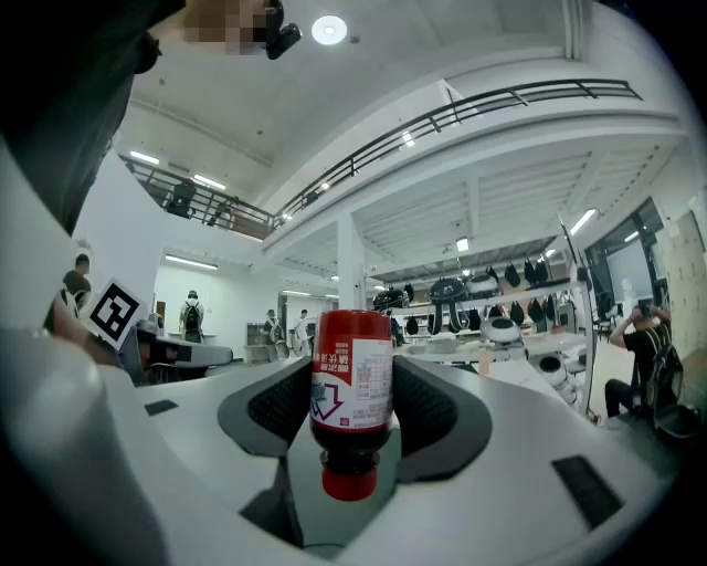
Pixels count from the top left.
Q: Along the viewing direction, how far away is the spot at (271, 263)? Measure in centimetres. Tell me briefly.
A: About 367 cm.
Q: Please report the distance between the lens and the small red bottle. Measure in centimetres. Answer in a sentence.
A: I'd say 7 cm.
